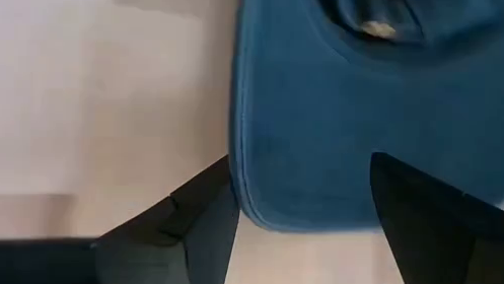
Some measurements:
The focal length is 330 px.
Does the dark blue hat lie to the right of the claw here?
yes

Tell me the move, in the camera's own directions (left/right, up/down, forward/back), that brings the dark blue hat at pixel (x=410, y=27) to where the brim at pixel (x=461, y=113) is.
2.8 cm to the right, 3.6 cm down and 1.1 cm forward

